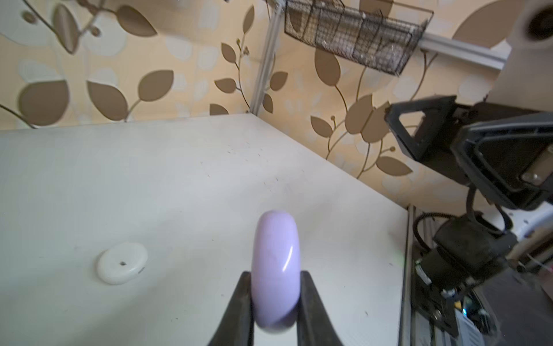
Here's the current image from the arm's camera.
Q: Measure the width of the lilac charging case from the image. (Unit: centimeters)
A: 2cm
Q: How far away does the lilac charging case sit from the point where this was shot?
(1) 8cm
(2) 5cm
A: 1
